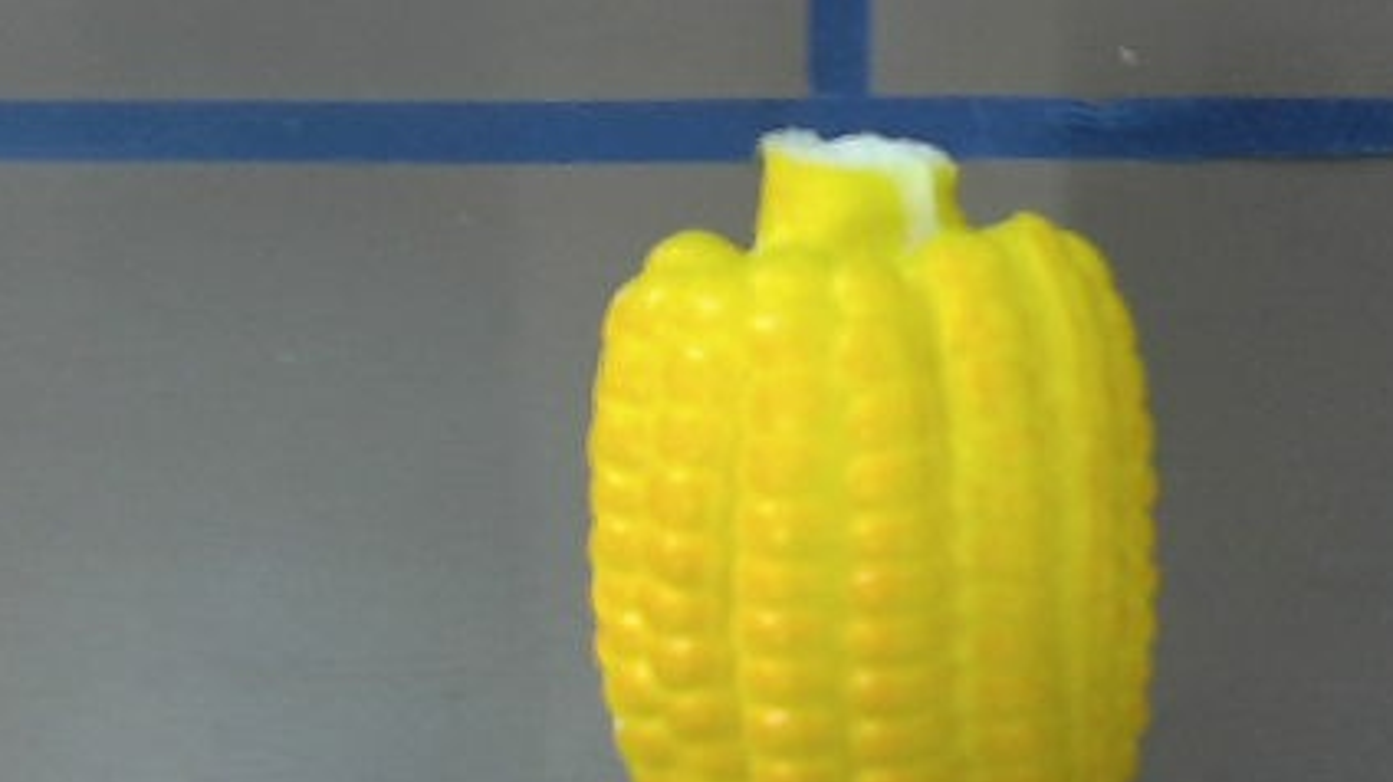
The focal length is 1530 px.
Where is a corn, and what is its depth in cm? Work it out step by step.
Pixel: (868, 441)
Endpoints: (599, 640), (1148, 640)
Apparent size = 1148 - 599 = 549 px
Real size ~ 5.0 cm
Depth = focal length * real size / apparent size = 1530 * 5.0 / 549 = 13.9 cm
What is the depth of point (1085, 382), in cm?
13.3
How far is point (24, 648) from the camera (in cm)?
25.5
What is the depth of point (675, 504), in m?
0.13
